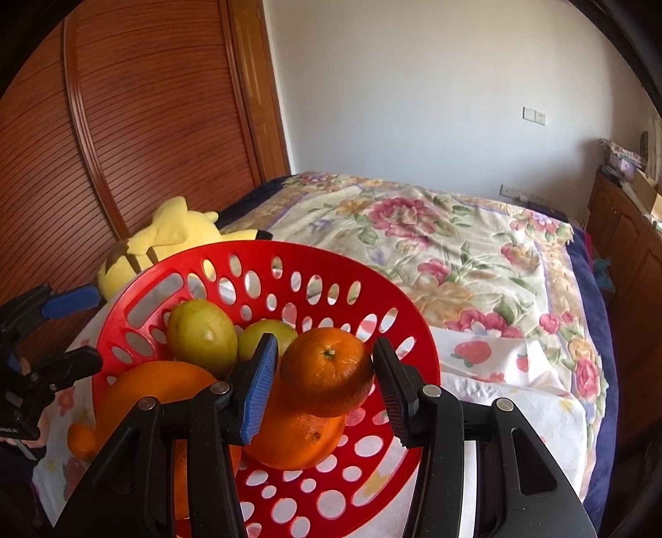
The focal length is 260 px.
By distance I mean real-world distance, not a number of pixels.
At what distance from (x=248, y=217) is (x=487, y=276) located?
85.3 cm

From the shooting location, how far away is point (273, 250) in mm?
230

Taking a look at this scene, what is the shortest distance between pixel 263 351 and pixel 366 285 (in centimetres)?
10.7

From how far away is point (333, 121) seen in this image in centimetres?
172.5

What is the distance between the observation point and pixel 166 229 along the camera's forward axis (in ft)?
1.855

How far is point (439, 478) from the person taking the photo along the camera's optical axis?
4.0 centimetres

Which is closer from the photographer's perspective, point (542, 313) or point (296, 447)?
point (296, 447)

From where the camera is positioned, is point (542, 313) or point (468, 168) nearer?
point (542, 313)

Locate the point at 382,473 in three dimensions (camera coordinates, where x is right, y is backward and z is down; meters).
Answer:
(0.044, -0.144, 0.150)

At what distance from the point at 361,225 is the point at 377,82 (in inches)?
49.61

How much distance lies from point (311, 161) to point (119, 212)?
1.737 metres

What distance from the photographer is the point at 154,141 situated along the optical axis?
644 millimetres

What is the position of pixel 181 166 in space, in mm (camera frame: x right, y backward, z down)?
(-532, -778, -396)

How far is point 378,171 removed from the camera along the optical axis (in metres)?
1.853

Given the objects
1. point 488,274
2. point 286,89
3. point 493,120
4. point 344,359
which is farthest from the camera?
point 286,89

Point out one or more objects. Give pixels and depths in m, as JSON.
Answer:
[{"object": "small round orange", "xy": [327, 368], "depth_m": 0.094}, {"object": "strawberry-print cloth", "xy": [509, 373], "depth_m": 0.310}]

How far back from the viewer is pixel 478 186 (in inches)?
59.83

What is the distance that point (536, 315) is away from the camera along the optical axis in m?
0.497
